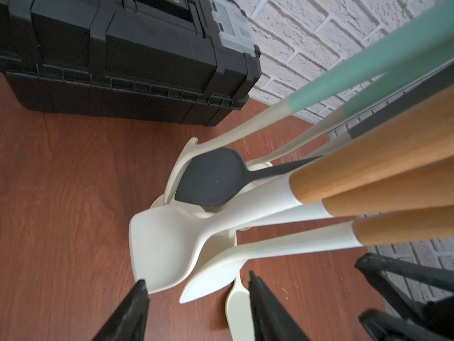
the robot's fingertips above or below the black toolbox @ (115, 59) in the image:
Below.
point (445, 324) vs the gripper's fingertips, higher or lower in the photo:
Lower.
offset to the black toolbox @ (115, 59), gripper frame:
0.115 m left, then 0.103 m up, then 0.235 m forward.
